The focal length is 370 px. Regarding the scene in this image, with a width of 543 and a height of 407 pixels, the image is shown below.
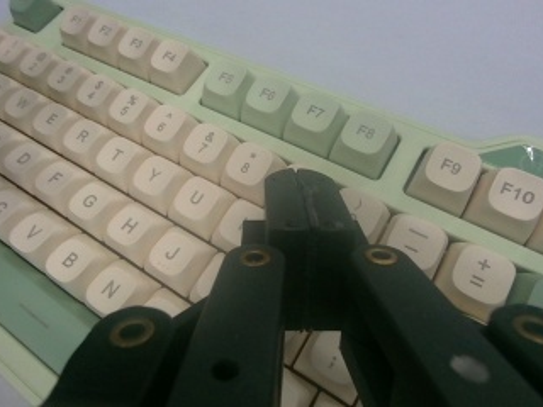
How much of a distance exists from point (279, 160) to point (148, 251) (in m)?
0.052

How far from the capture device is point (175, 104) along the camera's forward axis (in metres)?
0.149

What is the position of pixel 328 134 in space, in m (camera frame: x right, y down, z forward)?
(0.019, -0.023, 0.124)

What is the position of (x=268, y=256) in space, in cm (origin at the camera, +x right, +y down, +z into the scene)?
(0.0, 1.0, 7.1)

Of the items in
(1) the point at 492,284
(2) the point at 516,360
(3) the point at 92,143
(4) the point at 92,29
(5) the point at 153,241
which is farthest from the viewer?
(4) the point at 92,29

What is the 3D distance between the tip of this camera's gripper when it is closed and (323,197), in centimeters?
2.8

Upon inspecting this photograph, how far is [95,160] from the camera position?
135 millimetres

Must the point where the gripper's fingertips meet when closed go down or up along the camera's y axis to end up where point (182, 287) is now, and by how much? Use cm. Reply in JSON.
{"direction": "down", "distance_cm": 1.9}

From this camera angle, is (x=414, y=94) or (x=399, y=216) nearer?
(x=399, y=216)

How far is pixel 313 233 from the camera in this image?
0.247 feet

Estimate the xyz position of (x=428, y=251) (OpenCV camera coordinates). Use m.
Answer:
(0.044, 0.014, 0.103)

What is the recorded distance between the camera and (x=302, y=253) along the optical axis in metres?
0.076

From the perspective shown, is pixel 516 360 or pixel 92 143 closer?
pixel 516 360

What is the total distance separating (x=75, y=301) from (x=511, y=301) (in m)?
0.126

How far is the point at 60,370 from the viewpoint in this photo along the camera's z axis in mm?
104

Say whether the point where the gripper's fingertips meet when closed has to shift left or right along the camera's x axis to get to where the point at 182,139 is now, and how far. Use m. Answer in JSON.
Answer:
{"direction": "left", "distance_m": 0.040}

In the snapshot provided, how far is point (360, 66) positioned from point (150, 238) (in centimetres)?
13.9

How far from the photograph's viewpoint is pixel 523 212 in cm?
10.3

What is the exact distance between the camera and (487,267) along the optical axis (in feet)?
0.325

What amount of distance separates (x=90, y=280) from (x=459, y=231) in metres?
0.113

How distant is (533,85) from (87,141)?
7.91 inches

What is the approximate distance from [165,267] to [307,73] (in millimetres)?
129

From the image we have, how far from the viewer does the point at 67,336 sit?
0.350ft

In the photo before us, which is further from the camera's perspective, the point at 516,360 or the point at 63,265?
the point at 63,265

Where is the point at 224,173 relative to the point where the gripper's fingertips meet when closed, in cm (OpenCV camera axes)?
(-2.4, -1.6, 1.2)

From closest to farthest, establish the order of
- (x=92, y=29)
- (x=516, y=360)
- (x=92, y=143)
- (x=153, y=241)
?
(x=516, y=360) → (x=153, y=241) → (x=92, y=143) → (x=92, y=29)

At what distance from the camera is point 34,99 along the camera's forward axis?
0.502 feet
